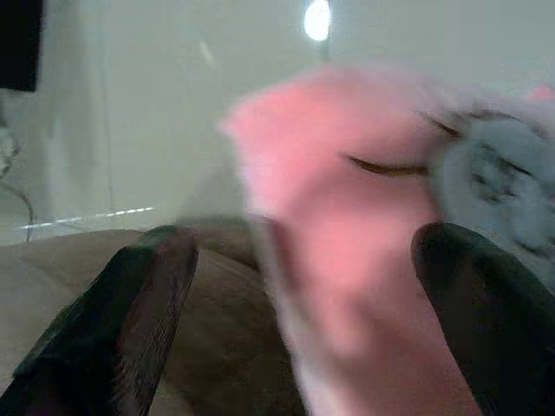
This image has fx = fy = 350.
Given the spot at pixel (253, 24) and the spot at pixel (348, 47), the farther one from the lens is the spot at pixel (253, 24).
Measured from the camera, the spot at pixel (500, 305) is 67 millimetres away.
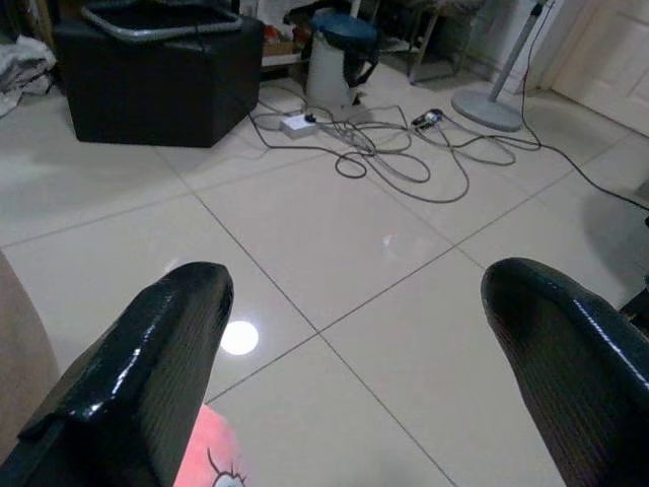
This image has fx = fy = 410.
Given the spot at pixel (210, 346) and the spot at pixel (304, 377), the farther one from the lens is the spot at pixel (304, 377).
Measured from the camera, the spot at pixel (437, 233) is 1268 millimetres away.
